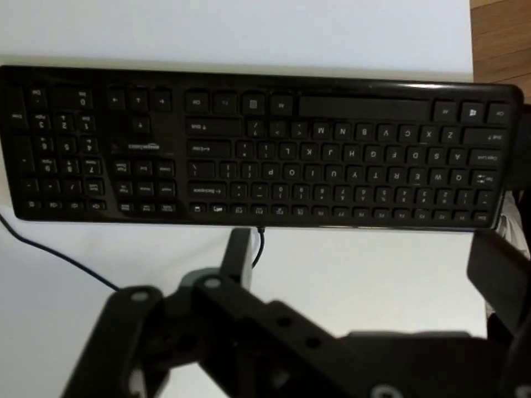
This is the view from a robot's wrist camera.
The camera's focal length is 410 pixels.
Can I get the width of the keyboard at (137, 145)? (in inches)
Looks like 5 in.
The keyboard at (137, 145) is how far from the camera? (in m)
0.36 m.
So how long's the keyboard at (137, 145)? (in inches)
18 in end to end.
